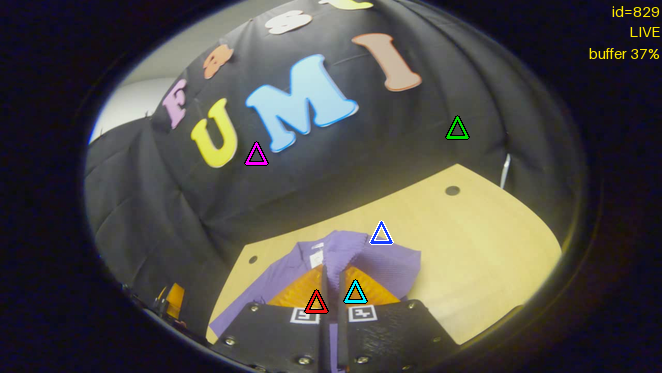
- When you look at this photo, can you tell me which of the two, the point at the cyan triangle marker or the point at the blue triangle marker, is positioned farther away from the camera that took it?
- The point at the blue triangle marker sits farther back.
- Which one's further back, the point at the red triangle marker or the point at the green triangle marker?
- My answer is the point at the green triangle marker.
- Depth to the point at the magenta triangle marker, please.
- 56.8 cm.
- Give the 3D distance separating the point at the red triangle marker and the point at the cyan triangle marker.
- My estimate is 2.5 cm.
